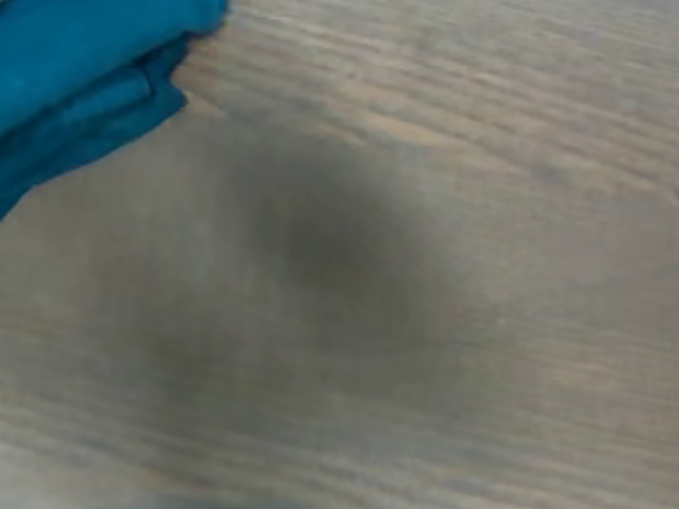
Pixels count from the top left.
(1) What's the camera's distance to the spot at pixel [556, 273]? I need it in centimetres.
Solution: about 39.7 centimeters
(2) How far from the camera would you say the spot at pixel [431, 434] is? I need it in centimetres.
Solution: about 35.3 centimeters
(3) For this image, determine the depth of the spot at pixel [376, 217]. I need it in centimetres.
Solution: about 39.2 centimeters
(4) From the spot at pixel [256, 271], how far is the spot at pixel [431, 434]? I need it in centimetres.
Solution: about 10.9 centimeters
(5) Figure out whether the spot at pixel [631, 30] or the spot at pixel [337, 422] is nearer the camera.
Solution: the spot at pixel [337, 422]
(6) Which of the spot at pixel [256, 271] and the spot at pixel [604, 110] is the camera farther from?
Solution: the spot at pixel [604, 110]
